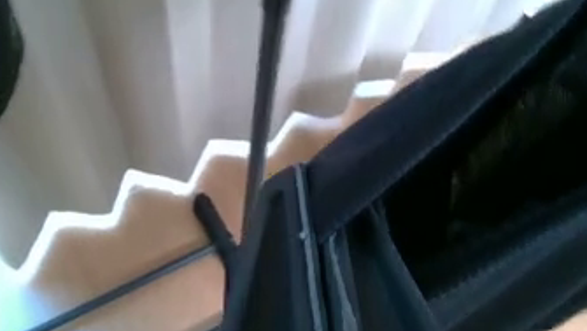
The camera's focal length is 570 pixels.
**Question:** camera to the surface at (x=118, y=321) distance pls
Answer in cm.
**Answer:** Roughly 109.7 centimetres.

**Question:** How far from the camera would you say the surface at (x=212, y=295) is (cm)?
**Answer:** Roughly 115.1 centimetres.

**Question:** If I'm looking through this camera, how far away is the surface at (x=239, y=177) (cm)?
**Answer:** Roughly 130.7 centimetres.

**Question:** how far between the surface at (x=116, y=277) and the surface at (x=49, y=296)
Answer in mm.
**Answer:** Roughly 135 millimetres.

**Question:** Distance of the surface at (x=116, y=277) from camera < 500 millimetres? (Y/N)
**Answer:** N.

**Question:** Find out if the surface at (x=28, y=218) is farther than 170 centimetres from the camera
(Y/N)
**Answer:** N.

